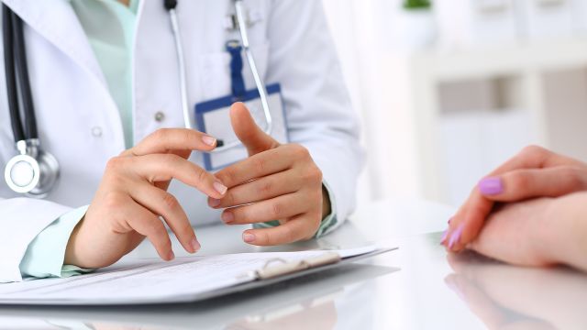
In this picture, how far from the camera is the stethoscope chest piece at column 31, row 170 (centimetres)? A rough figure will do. ~107 cm
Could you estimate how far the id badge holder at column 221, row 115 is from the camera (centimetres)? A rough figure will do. ~122 cm
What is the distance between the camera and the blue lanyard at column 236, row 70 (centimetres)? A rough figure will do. ~124 cm
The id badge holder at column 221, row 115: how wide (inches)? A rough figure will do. ~4 in
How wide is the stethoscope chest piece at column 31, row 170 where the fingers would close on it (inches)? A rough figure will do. ~2 in
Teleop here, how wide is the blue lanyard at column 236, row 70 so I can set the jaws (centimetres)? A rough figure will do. ~1 cm
